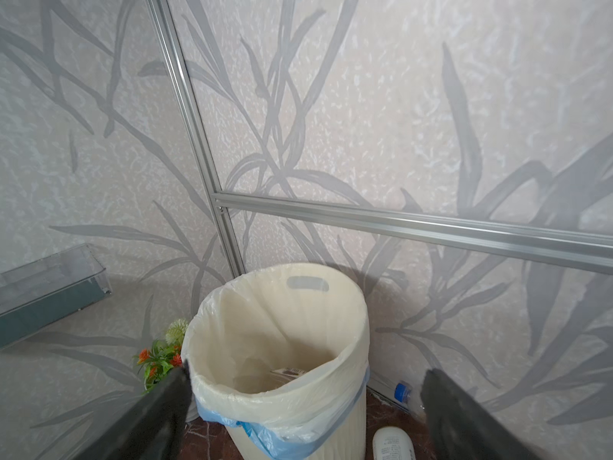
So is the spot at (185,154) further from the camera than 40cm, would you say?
Yes
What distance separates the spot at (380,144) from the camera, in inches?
15.5in or so.
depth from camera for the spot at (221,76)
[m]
0.549m, roughly.
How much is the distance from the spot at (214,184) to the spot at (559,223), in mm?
Around 675mm.
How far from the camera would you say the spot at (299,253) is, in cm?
The camera is 61.7cm from the spot at (299,253).
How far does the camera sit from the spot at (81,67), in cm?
About 49.0cm.
